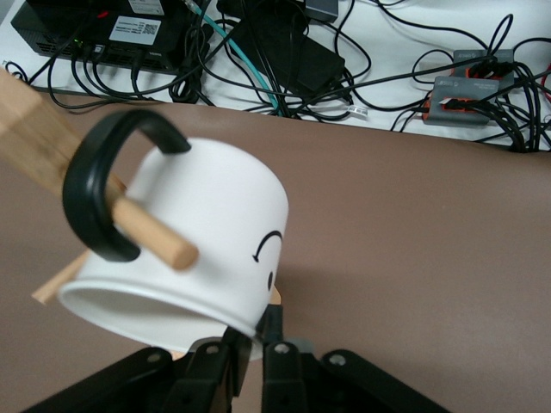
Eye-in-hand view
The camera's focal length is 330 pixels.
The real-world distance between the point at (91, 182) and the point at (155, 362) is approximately 6.1 cm.
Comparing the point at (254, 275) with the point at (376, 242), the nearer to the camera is the point at (254, 275).
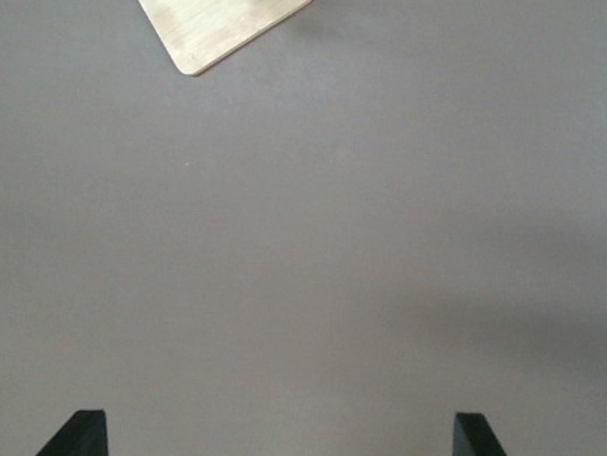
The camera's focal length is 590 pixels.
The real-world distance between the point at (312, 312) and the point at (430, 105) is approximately 24.7 cm.
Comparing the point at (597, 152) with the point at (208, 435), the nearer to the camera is the point at (597, 152).
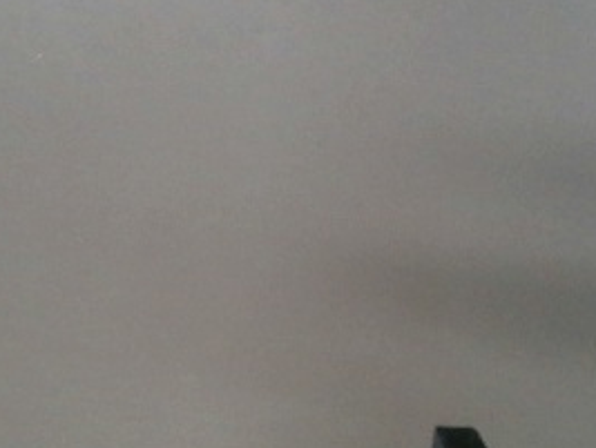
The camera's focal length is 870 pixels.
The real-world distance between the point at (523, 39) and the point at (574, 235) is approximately 13.9 cm.
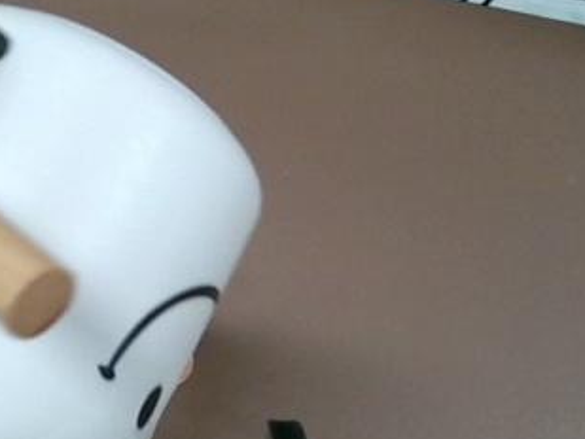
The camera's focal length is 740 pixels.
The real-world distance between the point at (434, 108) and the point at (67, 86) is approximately 39.1 cm.
